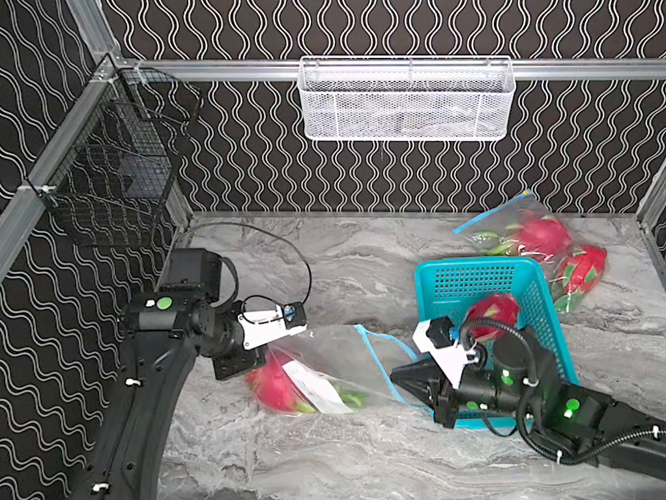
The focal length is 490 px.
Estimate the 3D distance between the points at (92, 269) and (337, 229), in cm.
52.9
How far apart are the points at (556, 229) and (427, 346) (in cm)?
59.8
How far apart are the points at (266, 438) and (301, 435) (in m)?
0.062
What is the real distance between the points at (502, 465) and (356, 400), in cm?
28.0
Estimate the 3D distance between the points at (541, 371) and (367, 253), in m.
0.661
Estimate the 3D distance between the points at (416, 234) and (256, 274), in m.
0.395
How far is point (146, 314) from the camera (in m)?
0.521
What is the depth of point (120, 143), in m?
1.011
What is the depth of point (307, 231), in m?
1.199
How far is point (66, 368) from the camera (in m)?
0.825
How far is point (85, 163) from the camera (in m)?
0.897
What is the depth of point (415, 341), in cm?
62.1
